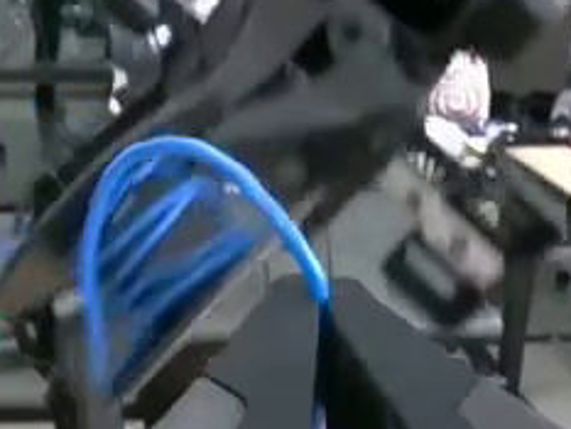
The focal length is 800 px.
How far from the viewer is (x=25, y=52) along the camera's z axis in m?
3.250

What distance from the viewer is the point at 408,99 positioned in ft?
0.777

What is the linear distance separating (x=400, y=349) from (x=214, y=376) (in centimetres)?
1.9

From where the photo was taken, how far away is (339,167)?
0.794 feet

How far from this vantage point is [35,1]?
3202 millimetres

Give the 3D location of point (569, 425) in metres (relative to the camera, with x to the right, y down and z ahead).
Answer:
(0.870, 0.646, 2.512)

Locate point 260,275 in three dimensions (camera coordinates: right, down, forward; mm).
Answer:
(-32, 76, 1006)

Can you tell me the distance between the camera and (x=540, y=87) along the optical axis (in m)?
3.364

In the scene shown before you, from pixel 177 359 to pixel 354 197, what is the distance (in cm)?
69.1

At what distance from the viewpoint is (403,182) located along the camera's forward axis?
0.860 ft

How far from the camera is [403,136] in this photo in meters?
0.240

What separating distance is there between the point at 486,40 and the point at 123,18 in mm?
124

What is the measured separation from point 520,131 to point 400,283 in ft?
7.899

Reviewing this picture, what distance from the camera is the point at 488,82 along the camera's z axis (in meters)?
3.293

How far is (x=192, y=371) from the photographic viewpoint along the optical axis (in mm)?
915

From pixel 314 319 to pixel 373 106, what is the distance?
0.150 m

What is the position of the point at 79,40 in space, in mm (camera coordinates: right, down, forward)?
(-874, -737, 3276)
